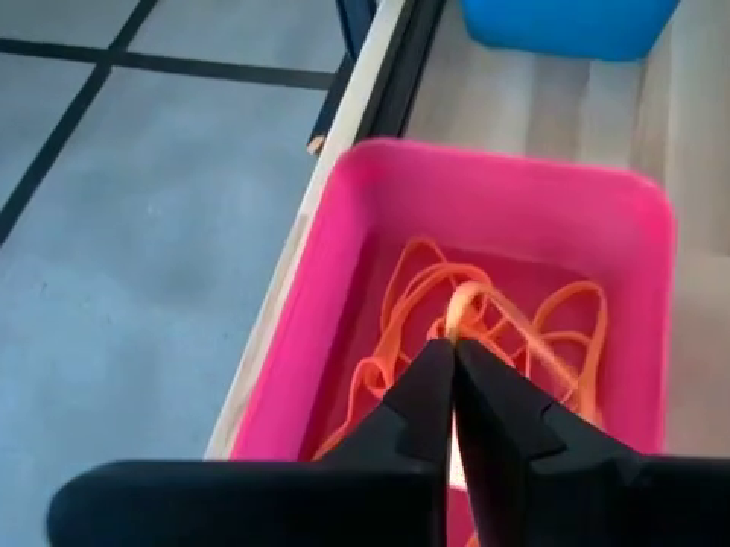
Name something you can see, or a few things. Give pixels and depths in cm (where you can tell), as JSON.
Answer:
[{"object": "pink basket", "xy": [636, 228], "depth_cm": 17.6}, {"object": "orange rubber band", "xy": [457, 310]}]

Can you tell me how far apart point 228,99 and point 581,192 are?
1.525 m

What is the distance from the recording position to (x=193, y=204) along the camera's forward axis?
139.3cm

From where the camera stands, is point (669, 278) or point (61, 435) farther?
point (61, 435)

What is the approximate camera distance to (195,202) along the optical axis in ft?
4.574

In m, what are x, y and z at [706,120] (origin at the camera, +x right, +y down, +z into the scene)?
(0.184, -0.083, 0.248)

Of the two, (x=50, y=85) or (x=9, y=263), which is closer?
(x=9, y=263)

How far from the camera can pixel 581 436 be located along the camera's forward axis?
0.200ft

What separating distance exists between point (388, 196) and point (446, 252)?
0.043m

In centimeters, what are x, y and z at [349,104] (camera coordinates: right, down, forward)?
(-0.9, -9.6, 28.2)

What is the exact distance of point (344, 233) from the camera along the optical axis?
210 mm

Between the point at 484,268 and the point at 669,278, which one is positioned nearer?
the point at 669,278

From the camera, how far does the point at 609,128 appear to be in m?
0.258

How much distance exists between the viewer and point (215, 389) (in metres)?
1.161

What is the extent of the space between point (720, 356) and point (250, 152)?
4.519 ft

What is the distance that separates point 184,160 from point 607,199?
4.773 ft

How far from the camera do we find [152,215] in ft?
4.611

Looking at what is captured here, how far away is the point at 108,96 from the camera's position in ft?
5.371
